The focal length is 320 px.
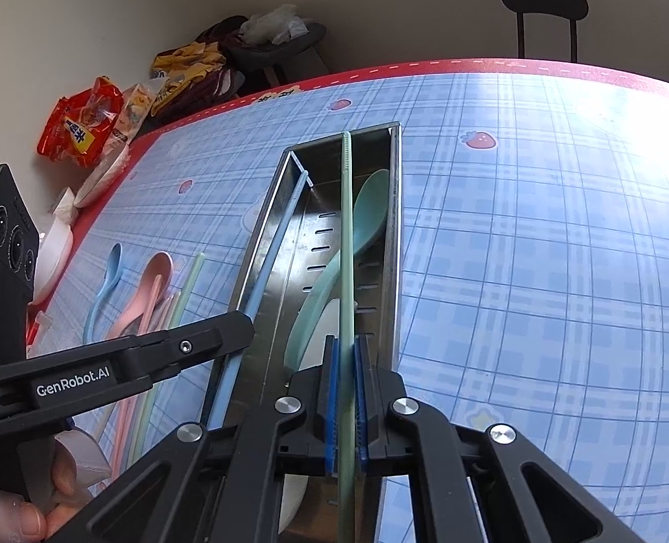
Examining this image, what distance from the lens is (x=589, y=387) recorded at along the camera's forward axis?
11.2 centimetres

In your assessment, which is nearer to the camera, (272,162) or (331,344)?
(331,344)

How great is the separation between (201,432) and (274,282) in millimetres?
155

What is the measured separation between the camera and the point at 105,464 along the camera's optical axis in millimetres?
191

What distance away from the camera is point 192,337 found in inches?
4.79

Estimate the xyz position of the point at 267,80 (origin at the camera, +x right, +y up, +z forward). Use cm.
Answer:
(-23.5, 65.1, 92.9)

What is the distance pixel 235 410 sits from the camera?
18.3 cm

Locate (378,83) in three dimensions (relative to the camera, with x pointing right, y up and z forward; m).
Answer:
(0.052, 0.228, 0.336)

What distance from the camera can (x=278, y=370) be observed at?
0.613ft

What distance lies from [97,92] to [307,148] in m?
0.793

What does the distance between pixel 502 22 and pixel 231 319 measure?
1.107 m

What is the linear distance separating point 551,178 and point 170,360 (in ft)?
0.813

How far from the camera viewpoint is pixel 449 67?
0.305 metres

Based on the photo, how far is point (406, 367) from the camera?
160 millimetres

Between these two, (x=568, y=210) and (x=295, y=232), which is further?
(x=295, y=232)

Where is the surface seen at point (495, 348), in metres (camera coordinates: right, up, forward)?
(0.082, -0.040, 0.145)

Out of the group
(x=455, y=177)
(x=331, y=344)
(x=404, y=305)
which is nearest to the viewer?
(x=331, y=344)

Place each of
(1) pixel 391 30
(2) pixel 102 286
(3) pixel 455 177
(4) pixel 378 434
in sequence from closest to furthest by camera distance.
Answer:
(4) pixel 378 434 → (3) pixel 455 177 → (2) pixel 102 286 → (1) pixel 391 30

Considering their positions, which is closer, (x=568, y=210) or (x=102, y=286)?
(x=568, y=210)

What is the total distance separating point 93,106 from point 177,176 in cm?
52.8

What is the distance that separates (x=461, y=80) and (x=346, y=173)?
0.752 feet

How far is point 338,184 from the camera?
24.8 centimetres

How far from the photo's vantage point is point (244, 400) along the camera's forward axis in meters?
0.184
